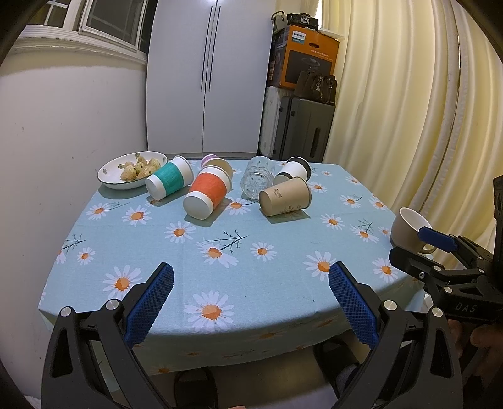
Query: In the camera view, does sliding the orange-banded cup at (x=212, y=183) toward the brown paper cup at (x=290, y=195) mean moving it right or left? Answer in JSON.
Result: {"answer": "right"}
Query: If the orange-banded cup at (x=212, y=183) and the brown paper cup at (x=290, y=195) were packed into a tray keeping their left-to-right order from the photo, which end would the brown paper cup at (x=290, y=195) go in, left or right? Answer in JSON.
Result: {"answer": "right"}
